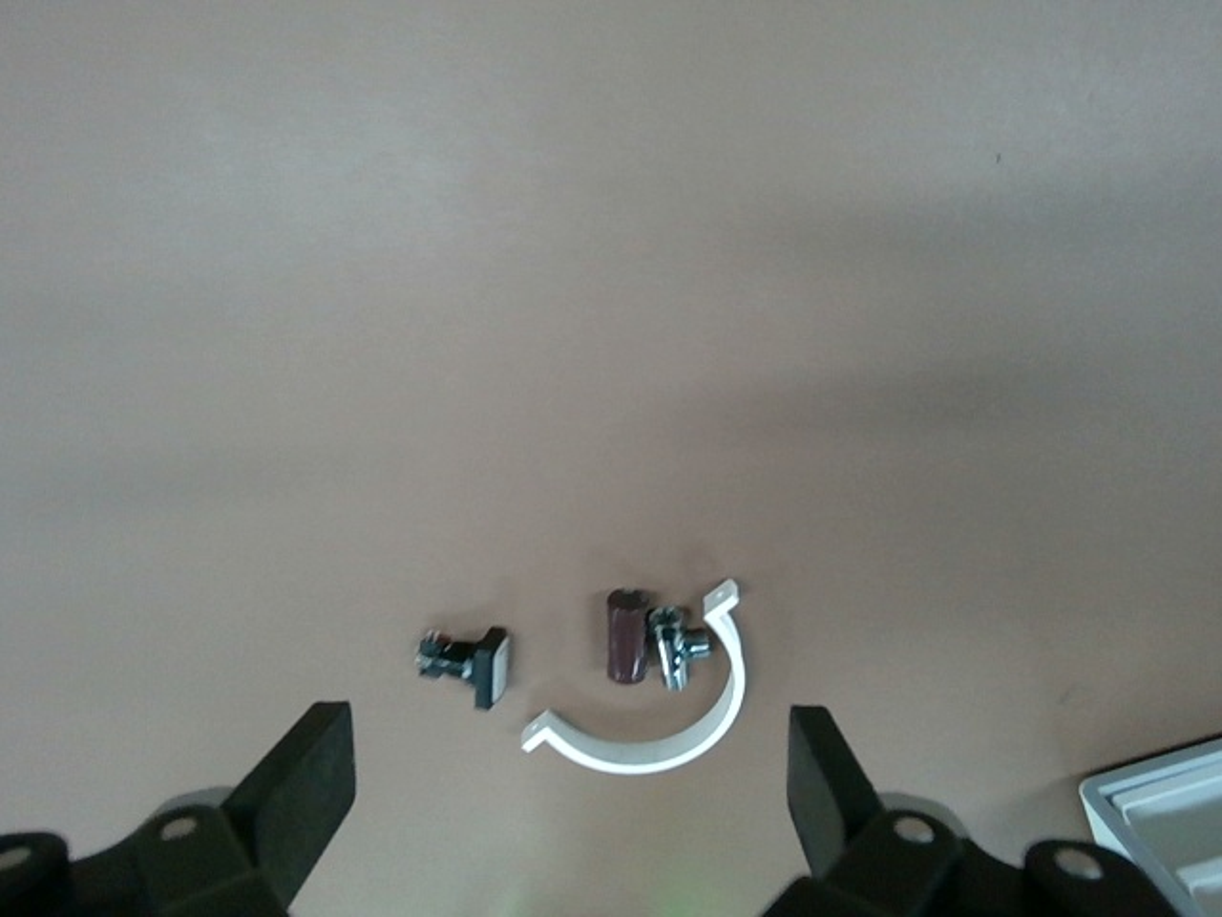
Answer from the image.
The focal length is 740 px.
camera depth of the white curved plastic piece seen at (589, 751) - 55.3 cm.
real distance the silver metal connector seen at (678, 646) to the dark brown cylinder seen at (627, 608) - 4.8 cm.
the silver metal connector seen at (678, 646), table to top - 2.1 cm.
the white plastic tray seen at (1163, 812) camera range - 54.2 cm.
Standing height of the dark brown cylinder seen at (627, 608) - 2.8 cm.
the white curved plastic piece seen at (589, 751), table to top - 2.4 cm.
